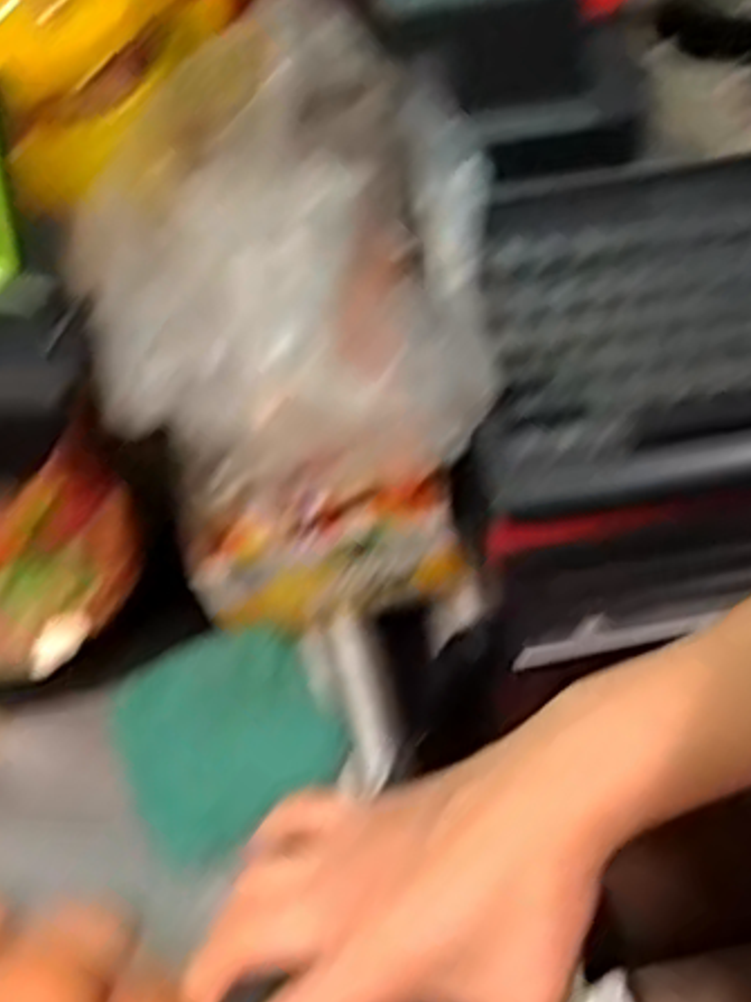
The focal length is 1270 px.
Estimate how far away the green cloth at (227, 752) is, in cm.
62.6
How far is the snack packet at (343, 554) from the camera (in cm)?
64.4
